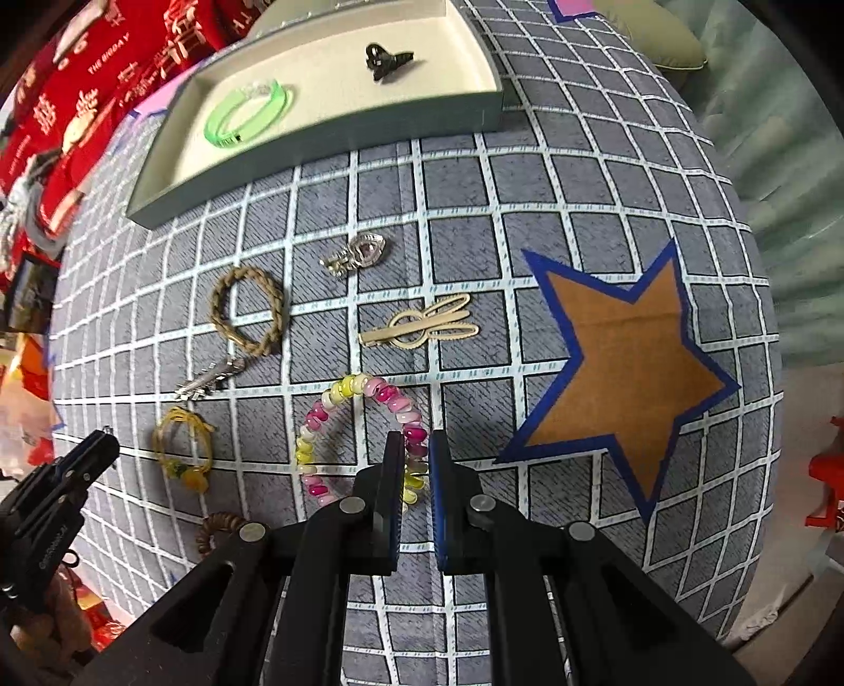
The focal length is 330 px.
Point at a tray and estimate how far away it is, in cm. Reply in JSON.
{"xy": [353, 115], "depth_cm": 13.2}
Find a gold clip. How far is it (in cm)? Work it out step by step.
Pixel: (432, 325)
Edge pixels: (361, 343), (470, 313)
Size in pixels = √((470 - 361)² + (343 - 313)²) = 113 px
Real size ≈ 5.4 cm
Depth = focal length × real size / size in pixels = 330 × 5.4 / 113 = 15.8 cm
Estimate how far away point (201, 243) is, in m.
0.180
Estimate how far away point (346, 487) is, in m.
0.151
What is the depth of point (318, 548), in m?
0.060
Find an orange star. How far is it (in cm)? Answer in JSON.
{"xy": [634, 379], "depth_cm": 13.8}
